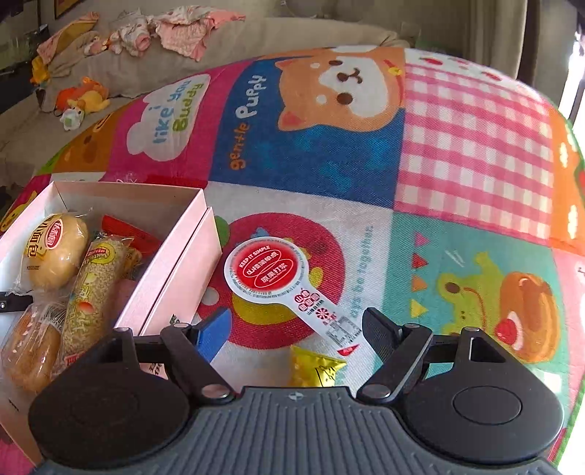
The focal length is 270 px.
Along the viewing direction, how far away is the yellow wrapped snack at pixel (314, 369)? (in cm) 14.4 cm.
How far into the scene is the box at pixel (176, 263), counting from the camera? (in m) 0.154 m from the camera.
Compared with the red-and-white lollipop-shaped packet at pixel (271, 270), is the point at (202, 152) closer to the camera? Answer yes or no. no
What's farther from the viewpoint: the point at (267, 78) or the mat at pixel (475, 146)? My answer is the point at (267, 78).
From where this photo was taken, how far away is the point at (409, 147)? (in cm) I'd say 24.0 cm.
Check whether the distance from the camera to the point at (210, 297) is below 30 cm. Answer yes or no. yes
